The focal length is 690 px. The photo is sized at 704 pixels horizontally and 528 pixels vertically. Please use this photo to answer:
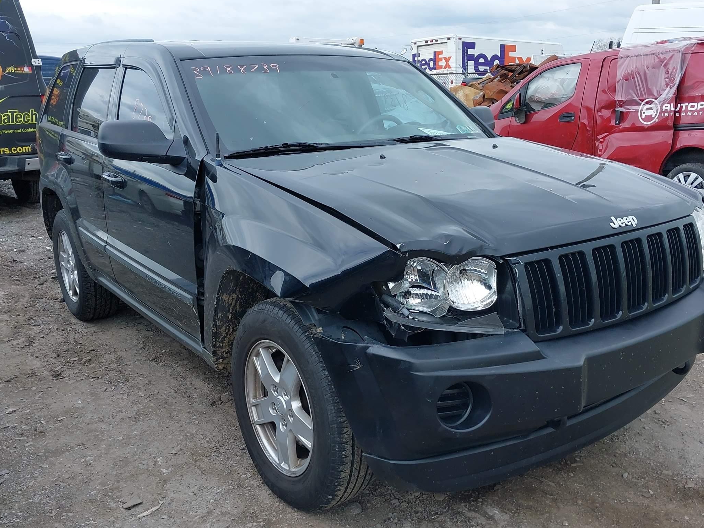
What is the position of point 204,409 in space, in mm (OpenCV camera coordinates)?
(-755, 743, 3562)

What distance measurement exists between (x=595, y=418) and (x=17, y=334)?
3.96m

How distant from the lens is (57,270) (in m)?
5.17

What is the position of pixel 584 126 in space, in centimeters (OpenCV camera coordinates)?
(291, -173, 852)

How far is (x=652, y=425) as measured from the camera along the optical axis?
3160 millimetres

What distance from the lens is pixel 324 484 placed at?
92.7 inches

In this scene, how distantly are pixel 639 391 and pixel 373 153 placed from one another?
1.48m

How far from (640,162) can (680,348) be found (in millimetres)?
6535

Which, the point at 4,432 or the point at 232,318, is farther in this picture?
the point at 4,432

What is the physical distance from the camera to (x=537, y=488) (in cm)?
271

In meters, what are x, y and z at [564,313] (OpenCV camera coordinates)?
(0.67, 0.16, 2.15)

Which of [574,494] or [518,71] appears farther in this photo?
[518,71]

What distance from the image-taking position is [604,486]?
8.87 ft

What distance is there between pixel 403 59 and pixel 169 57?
148 centimetres

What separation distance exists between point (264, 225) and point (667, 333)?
1.46m

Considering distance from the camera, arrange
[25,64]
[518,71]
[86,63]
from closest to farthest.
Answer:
[86,63], [25,64], [518,71]

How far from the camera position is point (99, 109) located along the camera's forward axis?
13.4 feet

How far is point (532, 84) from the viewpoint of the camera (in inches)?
359

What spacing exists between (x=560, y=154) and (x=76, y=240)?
305 centimetres

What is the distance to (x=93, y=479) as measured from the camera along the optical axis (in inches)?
116

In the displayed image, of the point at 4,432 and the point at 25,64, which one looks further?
the point at 25,64

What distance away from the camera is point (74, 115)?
14.7 ft

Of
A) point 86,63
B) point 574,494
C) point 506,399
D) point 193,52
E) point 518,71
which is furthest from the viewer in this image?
point 518,71
